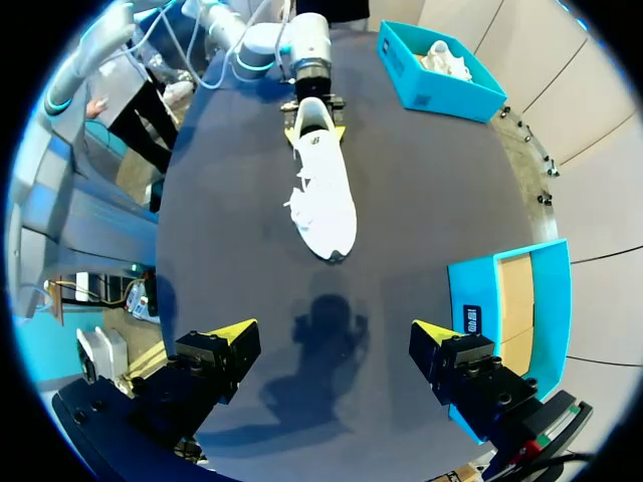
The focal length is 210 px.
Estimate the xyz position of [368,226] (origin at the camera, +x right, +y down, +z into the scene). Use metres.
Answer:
(0.061, -0.039, 0.393)

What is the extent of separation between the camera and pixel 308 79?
0.952 ft

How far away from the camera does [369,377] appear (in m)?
0.344

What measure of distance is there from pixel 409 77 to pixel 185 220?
62.4cm

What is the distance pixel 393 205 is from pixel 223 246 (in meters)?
0.346

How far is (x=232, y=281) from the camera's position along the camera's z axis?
36.7cm

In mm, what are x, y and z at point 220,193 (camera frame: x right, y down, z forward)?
(-247, -116, 397)

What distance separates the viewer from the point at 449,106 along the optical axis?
41.8 cm

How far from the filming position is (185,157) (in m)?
0.413

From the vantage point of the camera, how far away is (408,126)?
1.438 feet

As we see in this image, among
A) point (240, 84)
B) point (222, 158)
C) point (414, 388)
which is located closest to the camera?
point (414, 388)

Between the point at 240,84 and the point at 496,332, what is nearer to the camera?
the point at 496,332

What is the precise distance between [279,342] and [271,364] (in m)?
0.049

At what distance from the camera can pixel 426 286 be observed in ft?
1.234

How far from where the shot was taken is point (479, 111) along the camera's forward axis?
1.354 ft

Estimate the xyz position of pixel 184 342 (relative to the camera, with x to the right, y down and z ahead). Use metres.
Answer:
(-0.061, 0.039, 0.063)

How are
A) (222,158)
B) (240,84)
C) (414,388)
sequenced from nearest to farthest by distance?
1. (414,388)
2. (222,158)
3. (240,84)

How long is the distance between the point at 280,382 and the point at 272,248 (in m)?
0.260

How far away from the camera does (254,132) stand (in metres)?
0.425

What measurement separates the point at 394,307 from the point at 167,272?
1.605ft

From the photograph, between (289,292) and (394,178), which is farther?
(394,178)

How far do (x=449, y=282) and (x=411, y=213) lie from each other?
16.1 centimetres

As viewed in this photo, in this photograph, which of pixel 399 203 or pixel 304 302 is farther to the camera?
pixel 399 203
